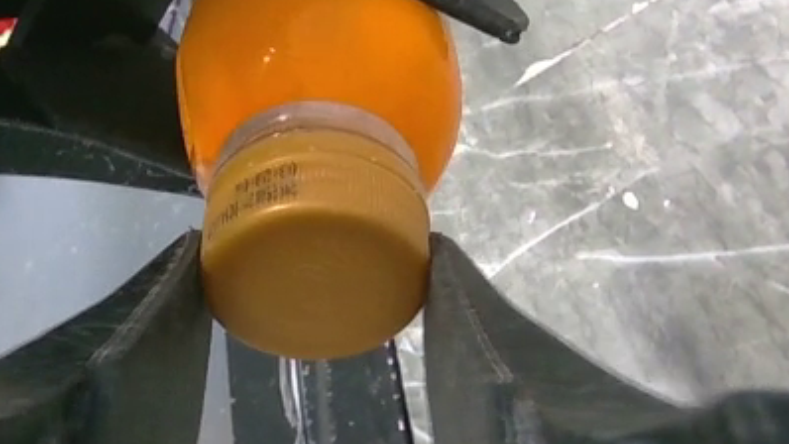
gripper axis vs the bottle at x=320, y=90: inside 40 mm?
yes
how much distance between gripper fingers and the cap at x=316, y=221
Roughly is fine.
around 3 cm
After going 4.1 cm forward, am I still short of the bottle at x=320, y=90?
no
